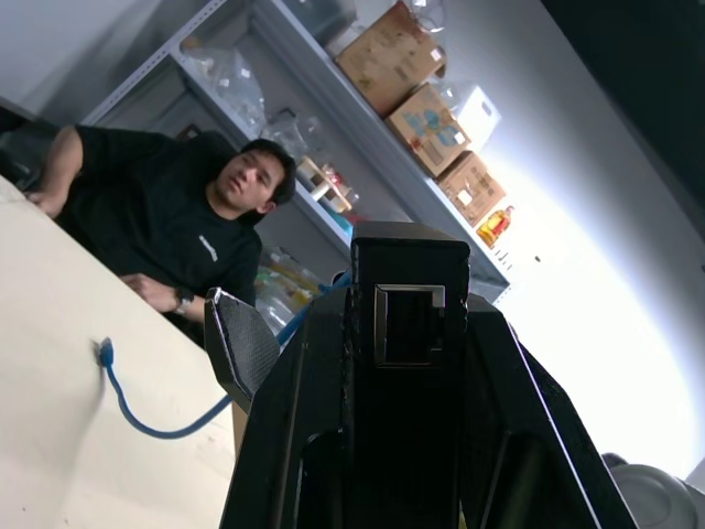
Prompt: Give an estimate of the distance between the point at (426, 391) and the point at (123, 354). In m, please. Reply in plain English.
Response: Approximately 0.481 m.

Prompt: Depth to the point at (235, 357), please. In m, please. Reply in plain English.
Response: 0.120 m, roughly.

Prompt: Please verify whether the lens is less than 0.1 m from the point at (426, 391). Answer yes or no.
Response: yes

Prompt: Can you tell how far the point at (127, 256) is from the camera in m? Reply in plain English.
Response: That's 1.076 m.

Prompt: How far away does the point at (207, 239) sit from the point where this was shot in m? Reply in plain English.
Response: Looks like 1.186 m.

